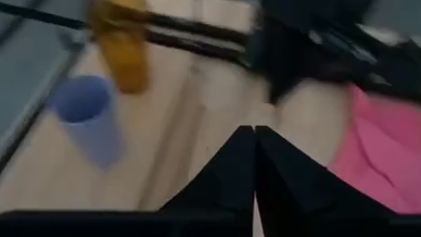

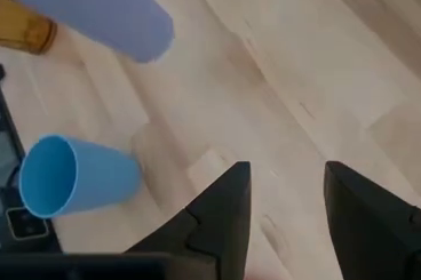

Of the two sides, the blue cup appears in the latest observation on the left.
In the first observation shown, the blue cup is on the left.
